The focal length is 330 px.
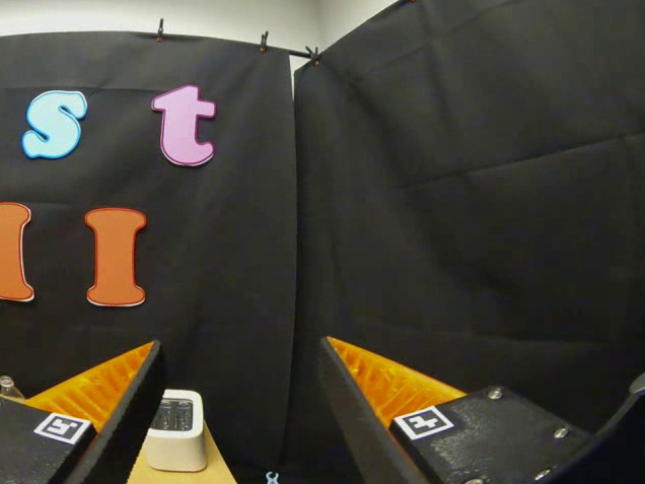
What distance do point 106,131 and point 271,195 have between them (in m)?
0.493

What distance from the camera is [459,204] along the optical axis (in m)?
0.585

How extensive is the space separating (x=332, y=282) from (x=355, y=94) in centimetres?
55.6

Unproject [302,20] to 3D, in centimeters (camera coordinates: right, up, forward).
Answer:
(-1.5, 208.8, 225.4)

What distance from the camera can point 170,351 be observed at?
2.507ft

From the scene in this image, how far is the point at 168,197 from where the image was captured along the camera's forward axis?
2.554ft

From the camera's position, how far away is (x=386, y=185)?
72.7 centimetres

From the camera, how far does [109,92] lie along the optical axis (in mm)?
700

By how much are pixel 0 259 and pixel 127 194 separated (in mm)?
421

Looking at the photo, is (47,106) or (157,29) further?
(157,29)

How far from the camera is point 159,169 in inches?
30.29

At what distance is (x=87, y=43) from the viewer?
2.204 feet

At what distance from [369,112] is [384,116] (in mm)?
56

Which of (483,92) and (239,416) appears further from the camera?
(239,416)

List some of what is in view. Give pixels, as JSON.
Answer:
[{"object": "white toaster", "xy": [175, 432]}]

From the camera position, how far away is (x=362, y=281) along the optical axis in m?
0.748

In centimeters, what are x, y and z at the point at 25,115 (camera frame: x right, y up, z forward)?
(-79.6, 40.9, 58.7)

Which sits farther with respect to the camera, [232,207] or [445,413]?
[232,207]
